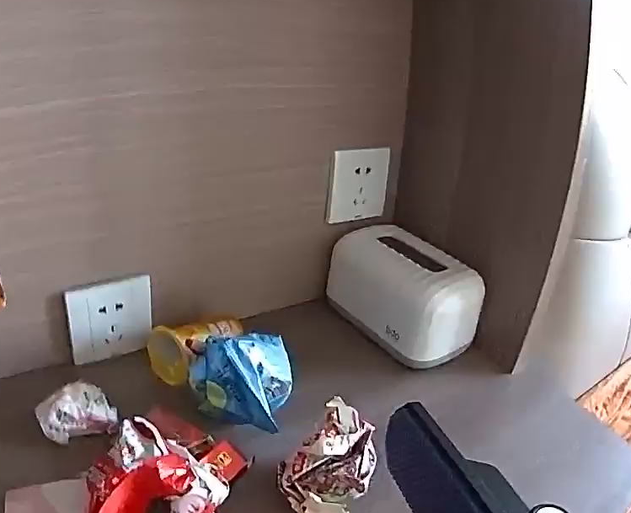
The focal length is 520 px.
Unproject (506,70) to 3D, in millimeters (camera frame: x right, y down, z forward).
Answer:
(204, -184, 478)

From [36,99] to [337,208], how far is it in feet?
1.13

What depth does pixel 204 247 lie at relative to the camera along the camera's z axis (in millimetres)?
507

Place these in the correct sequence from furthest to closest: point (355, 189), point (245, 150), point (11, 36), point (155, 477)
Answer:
point (355, 189) > point (245, 150) > point (11, 36) > point (155, 477)

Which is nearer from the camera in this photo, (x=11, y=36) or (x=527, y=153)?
(x=11, y=36)

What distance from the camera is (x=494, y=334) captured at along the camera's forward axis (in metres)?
0.55

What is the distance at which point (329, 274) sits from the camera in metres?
0.61

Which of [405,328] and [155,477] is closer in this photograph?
[155,477]

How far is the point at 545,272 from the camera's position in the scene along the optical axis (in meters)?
0.49

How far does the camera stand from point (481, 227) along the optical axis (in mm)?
548

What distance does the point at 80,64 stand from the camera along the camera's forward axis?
0.36 meters

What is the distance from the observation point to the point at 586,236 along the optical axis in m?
0.68

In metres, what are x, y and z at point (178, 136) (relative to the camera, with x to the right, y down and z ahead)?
(-0.120, -0.108, 0.442)

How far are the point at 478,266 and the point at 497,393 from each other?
139 mm

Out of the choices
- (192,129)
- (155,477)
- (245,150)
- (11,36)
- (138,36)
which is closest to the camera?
(155,477)

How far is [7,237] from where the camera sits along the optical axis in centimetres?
38.0

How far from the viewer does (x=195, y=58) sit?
421 mm

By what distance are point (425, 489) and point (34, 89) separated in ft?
1.28

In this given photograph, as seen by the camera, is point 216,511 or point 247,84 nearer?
point 216,511

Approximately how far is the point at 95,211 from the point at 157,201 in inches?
2.34

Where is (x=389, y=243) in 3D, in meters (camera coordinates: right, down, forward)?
(0.084, -0.014, 0.577)

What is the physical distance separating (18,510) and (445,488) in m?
0.30

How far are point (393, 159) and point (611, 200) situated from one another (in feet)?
1.23
